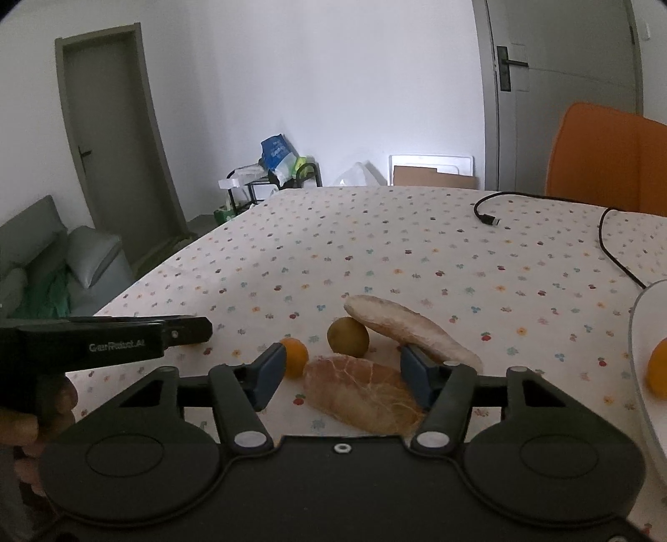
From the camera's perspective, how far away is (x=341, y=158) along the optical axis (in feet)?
5.798

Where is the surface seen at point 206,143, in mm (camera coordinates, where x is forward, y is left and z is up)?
(2122, 1078, 1042)

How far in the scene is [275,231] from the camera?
1.279 ft

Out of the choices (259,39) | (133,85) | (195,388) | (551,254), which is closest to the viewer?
(195,388)

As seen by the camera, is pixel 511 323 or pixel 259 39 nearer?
pixel 511 323

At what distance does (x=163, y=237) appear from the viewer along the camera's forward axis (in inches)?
93.34

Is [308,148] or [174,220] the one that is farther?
[174,220]

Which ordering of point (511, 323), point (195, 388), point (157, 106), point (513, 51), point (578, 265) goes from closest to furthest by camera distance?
point (195, 388)
point (511, 323)
point (578, 265)
point (513, 51)
point (157, 106)

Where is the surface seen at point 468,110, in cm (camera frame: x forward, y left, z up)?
(130.9, -62.4, 82.6)

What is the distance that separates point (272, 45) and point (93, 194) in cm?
167.8

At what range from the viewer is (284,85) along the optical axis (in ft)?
5.349

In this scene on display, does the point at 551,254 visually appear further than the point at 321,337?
Yes

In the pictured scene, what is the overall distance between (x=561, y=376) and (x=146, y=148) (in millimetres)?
2808

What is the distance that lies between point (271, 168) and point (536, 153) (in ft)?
4.797

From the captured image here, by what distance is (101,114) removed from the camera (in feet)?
5.287

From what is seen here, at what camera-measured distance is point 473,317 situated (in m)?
0.207

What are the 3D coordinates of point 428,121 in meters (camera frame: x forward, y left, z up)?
(1.433, -0.441, 0.801)

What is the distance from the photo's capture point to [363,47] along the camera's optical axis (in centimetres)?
133.1

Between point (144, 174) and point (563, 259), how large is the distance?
2734 mm

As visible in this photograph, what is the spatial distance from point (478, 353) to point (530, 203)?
28.9cm

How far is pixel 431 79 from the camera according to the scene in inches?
51.21

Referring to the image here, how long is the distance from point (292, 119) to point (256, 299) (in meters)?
1.802

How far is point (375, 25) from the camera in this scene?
4.038 feet
